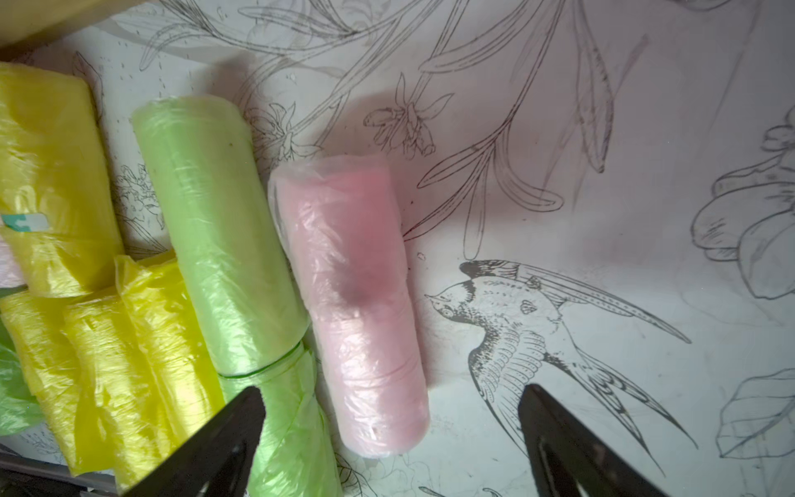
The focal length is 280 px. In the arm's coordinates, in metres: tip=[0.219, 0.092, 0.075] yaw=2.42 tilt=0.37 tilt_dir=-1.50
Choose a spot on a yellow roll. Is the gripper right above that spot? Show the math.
Yellow roll: pixel (59, 232)
Spot straight below the gripper: (425, 309)
Error right in the picture ≈ -0.231 m
Error up in the picture ≈ 0.039 m
Picture right, in the arm's axes = (cos(yaw), sin(yaw)) = (cos(2.42), sin(2.42)) = (-0.751, 0.661)
Picture up, in the arm's axes = (-sin(yaw), cos(yaw)) = (-0.661, -0.751)
Move = error right × picture right + error up × picture up = -0.231 × (-0.751, 0.661) + 0.039 × (-0.661, -0.751) = (0.148, -0.182) m
Goal = tip + move = (0.219, 0.092) + (0.148, -0.182) = (0.367, -0.090) m
Distance to move = √(0.148² + (-0.182)²) = 0.235 m
Lined up (within 0.02 m)? 0.235 ≥ 0.02, so no
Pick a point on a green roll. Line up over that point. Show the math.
Green roll: pixel (191, 131)
Spot straight below the gripper: (425, 309)
Error right in the picture ≈ -0.113 m
Error up in the picture ≈ 0.091 m
Picture right, in the arm's axes = (cos(yaw), sin(yaw)) = (cos(2.42), sin(2.42)) = (-0.751, 0.661)
Picture up, in the arm's axes = (-sin(yaw), cos(yaw)) = (-0.661, -0.751)
Move = error right × picture right + error up × picture up = -0.113 × (-0.751, 0.661) + 0.091 × (-0.661, -0.751) = (0.025, -0.143) m
Goal = tip + move = (0.219, 0.092) + (0.025, -0.143) = (0.244, -0.051) m
Distance to move = √(0.025² + (-0.143)²) = 0.145 m
Lined up before the move (within 0.02 m)? 0.145 ≥ 0.02, so no
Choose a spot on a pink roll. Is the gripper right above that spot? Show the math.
Pink roll: pixel (332, 197)
Spot straight below the gripper: (425, 309)
Error right in the picture ≈ -0.035 m
Error up in the picture ≈ 0.062 m
Picture right, in the arm's axes = (cos(yaw), sin(yaw)) = (cos(2.42), sin(2.42)) = (-0.751, 0.661)
Picture up, in the arm's axes = (-sin(yaw), cos(yaw)) = (-0.661, -0.751)
Move = error right × picture right + error up × picture up = -0.035 × (-0.751, 0.661) + 0.062 × (-0.661, -0.751) = (-0.015, -0.070) m
Goal = tip + move = (0.219, 0.092) + (-0.015, -0.070) = (0.204, 0.022) m
Distance to move = √((-0.015)² + (-0.070)²) = 0.072 m
Lined up (within 0.02 m)? 0.072 ≥ 0.02, so no
